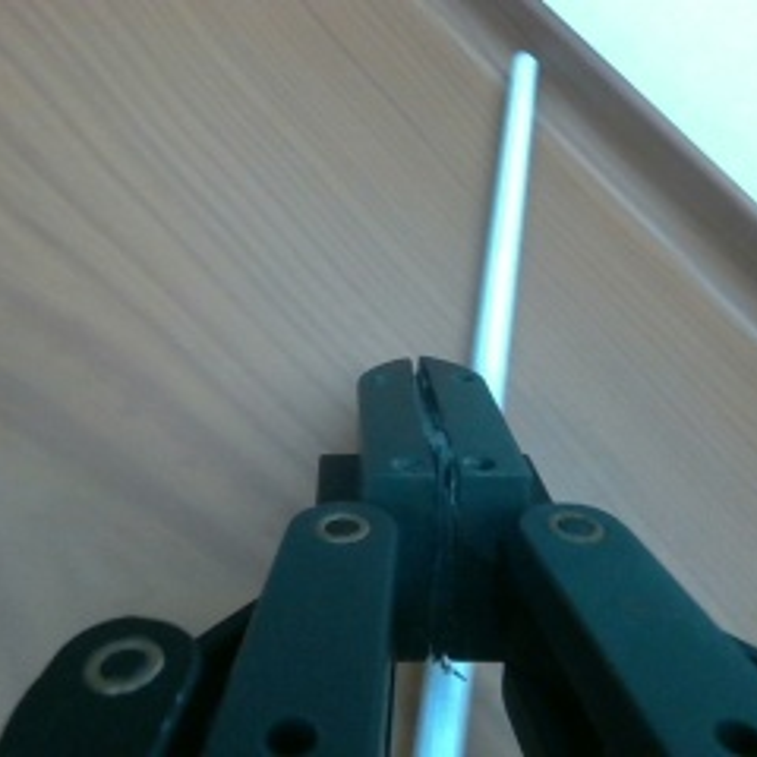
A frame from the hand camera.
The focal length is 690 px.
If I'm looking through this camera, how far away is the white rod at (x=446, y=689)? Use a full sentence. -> The camera depth at the white rod at (x=446, y=689) is 10.6 centimetres.
